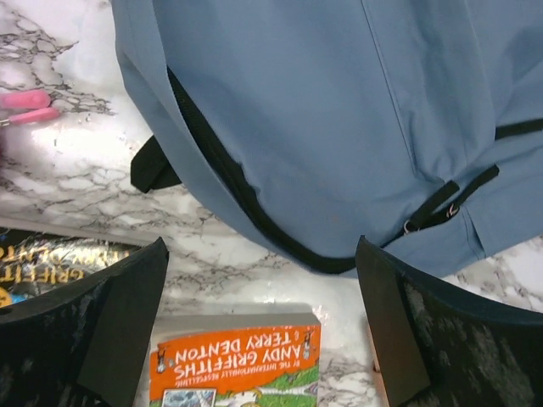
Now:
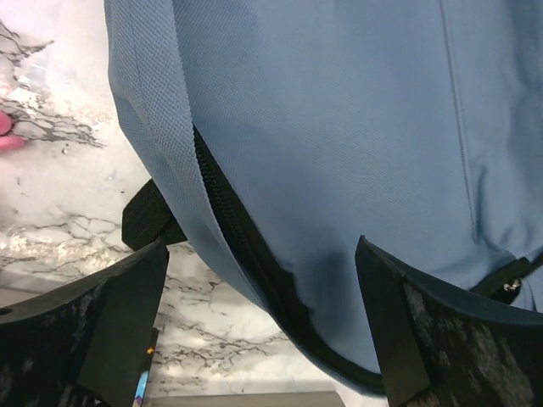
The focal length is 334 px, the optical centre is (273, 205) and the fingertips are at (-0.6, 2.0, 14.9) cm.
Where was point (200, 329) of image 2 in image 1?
[194, 257]
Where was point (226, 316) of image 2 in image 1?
[214, 246]
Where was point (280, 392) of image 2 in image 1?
[264, 313]
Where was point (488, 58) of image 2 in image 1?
[396, 26]
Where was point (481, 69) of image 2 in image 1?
[393, 35]
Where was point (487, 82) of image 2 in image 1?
[399, 44]
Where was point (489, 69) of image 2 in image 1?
[399, 34]
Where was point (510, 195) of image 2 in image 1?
[433, 131]
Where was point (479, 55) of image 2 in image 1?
[390, 24]
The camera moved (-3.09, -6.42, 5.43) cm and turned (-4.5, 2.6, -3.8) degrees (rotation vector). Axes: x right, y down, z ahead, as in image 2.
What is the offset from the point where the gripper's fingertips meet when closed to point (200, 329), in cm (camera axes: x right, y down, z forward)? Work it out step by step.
Same point in image 1: (194, 257)
Lens distortion: small
With the camera's turn undone = (194, 257) rotated by (4.5, -2.6, 3.8) degrees = (176, 225)
Parallax in y = 225 − 329 = -104 px
Pixels from centre = 225 − 205 = 20 px
Depth = (focal length × move down − pixels from centre × move ahead) / parallax = (334 × (-6.42) − 20 × 5.43) / (-104) = (-2144.28 − 108.6) / (-104) = -2252.88 / (-104) = 21.7 cm
Right of the camera = (x − centre x) × depth / focal length = (200 − 273) × 21.7 / 334 = -4.7 cm
Down from the camera = (y − centre y) × depth / focal length = (329 − 205) × 21.7 / 334 = 8.1 cm
Offset = (right, down, depth) − fingertips = (-4.7, 8.1, 21.7) − (-0.6, 2.0, 14.9) = (-4.1, 6.1, 6.8) cm
Would closing now pinch that exact spot? no
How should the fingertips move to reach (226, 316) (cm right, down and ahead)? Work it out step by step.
Same point in image 1: (214, 246)
Lens distortion: small
With the camera's turn undone = (214, 246) rotated by (4.5, -2.6, 3.8) degrees = (197, 215)
Parallax in y = 215 − 316 = -101 px
Pixels from centre = 215 − 205 = 10 px
Depth = (focal length × move down − pixels from centre × move ahead) / parallax = (334 × (-6.42) − 10 × 5.43) / (-101) = (-2144.28 − 54.3) / (-101) = -2198.58 / (-101) = 21.8 cm
Right of the camera = (x − centre x) × depth / focal length = (226 − 273) × 21.8 / 334 = -3.1 cm
Down from the camera = (y − centre y) × depth / focal length = (316 − 205) × 21.8 / 334 = 7.2 cm
Offset = (right, down, depth) − fingertips = (-3.1, 7.2, 21.8) − (-0.6, 2.0, 14.9) = (-2.5, 5.2, 6.9) cm
Would closing now pinch that exact spot? no
